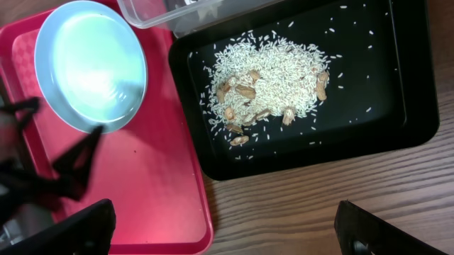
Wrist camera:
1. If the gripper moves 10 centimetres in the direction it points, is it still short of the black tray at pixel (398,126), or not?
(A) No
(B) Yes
(B)
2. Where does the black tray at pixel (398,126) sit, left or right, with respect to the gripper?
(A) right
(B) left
(A)
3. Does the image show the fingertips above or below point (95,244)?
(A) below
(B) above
(B)
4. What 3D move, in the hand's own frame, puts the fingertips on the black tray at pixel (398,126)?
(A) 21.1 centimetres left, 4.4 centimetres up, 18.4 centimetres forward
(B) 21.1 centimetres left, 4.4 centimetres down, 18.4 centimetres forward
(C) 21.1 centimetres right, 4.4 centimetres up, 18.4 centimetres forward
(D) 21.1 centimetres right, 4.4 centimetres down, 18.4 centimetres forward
(D)
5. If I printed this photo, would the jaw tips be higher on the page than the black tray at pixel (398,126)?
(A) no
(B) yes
(A)
